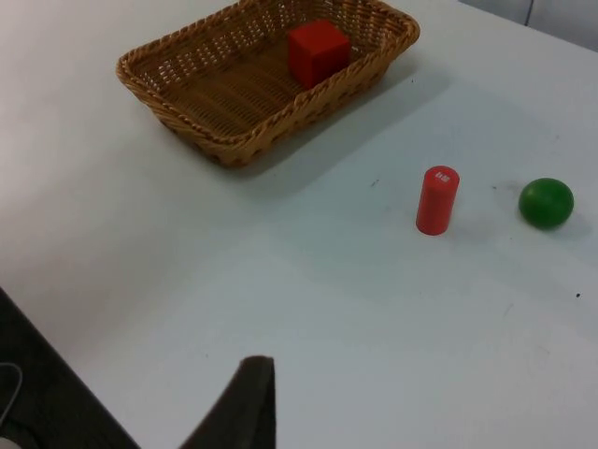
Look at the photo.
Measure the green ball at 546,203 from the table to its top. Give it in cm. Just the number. 3.9
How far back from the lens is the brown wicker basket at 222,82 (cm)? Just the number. 64.0
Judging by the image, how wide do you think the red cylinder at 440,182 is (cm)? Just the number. 2.7
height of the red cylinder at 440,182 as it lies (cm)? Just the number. 5.9
